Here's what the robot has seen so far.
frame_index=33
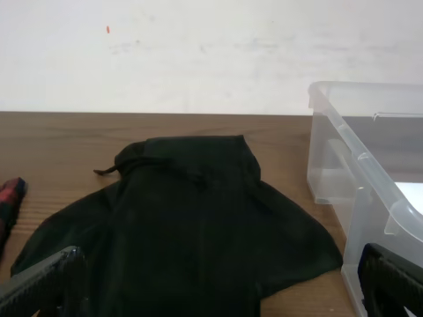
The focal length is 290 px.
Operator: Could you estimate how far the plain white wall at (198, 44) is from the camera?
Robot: Roughly 0.523 meters.
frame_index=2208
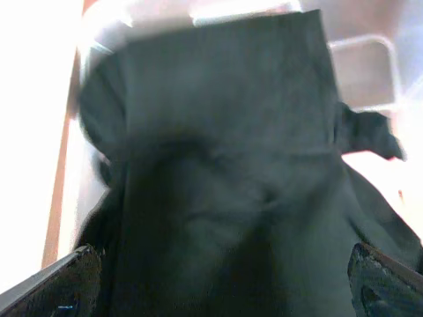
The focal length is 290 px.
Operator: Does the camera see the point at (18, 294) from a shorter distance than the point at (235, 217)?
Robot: Yes
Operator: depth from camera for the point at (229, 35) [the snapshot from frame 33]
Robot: It's about 0.513 meters away.
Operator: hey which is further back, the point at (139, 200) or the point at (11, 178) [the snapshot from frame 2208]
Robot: The point at (11, 178) is deeper.
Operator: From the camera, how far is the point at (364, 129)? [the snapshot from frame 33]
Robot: Approximately 0.376 meters.
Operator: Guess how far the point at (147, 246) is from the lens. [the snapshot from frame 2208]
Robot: Roughly 0.213 meters from the viewpoint.
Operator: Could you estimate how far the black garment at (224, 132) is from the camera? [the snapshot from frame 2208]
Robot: About 0.231 meters from the camera.
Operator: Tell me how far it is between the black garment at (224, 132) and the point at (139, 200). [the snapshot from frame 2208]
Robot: 0.086 meters or so.
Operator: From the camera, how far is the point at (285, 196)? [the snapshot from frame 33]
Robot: Around 0.382 meters.
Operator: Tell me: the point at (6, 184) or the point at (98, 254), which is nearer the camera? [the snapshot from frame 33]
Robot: It looks like the point at (98, 254) is nearer.
